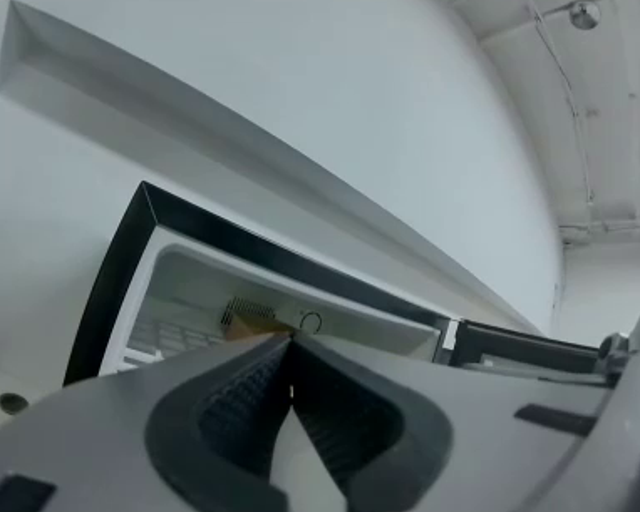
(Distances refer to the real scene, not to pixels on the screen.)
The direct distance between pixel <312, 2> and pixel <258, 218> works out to 24.9 inches.
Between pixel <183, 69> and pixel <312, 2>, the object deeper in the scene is pixel <312, 2>.
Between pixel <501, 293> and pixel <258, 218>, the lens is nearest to pixel <258, 218>.
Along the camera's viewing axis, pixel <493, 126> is 49.3 inches out.
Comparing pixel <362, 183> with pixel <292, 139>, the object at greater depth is pixel <362, 183>.
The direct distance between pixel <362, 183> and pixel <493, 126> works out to 49.4 inches.
